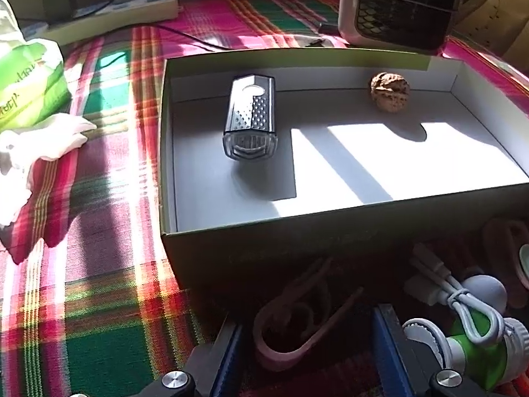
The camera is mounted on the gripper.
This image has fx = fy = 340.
**Question:** Right or left: which direction should I push the walnut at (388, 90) to widen its gap from the photo's centre line?
(A) right (B) left
**Answer:** (A)

**Question:** Gust hitting the walnut on its centre-facing side: would it move left or right in the photo?
(A) right (B) left
**Answer:** (A)

